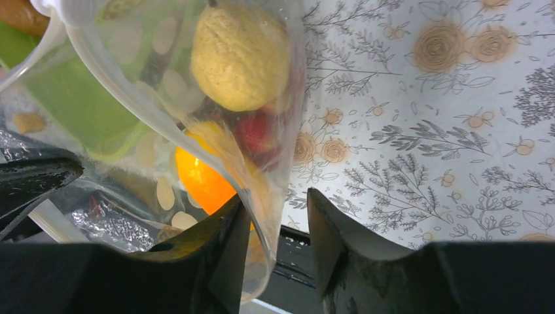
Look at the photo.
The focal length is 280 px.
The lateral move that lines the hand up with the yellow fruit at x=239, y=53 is 2.5 cm to the left.
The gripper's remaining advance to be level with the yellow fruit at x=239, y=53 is 8.4 cm.
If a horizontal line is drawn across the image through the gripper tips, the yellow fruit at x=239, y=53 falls above it.
